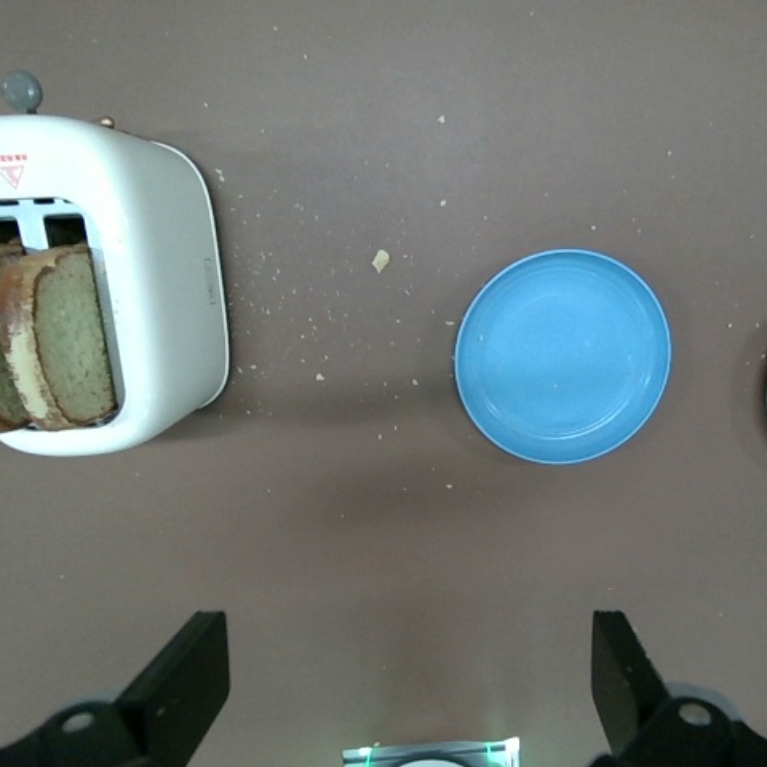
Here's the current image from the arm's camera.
If the toaster were pushed to the right in the image, would it end up nearer the photo's centre?
Answer: Yes.
Does the left side of the frame lie nearer to the toaster than the right side does?
Answer: Yes.
